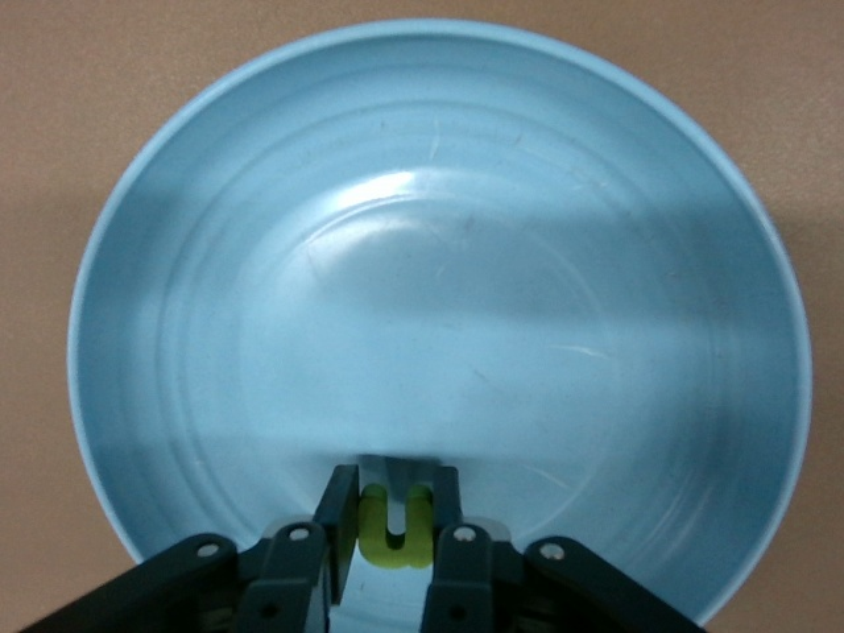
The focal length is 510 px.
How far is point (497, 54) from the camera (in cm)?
11.8
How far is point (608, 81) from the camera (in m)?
0.11
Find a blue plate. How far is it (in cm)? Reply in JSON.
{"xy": [435, 264], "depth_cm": 15.0}
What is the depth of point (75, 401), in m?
0.14
